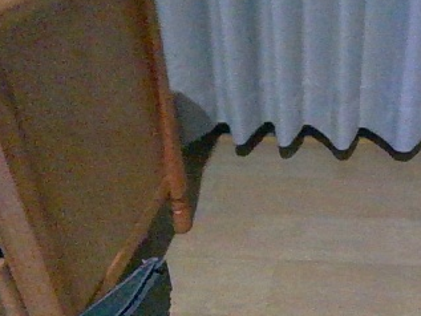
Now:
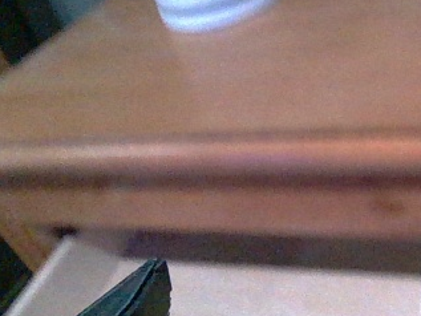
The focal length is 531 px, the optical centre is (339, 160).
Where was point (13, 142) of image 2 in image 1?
out of view
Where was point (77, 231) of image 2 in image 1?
out of view
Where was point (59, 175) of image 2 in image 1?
out of view
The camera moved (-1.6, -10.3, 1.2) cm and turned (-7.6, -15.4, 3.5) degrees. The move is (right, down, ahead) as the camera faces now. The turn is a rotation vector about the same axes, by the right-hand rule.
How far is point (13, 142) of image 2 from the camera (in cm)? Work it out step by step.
Same point in image 1: out of view, so can't triangulate
Depth ≈ 39.2 cm
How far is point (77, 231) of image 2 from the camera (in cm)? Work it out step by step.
Same point in image 1: out of view, so can't triangulate
Depth ≈ 48.6 cm
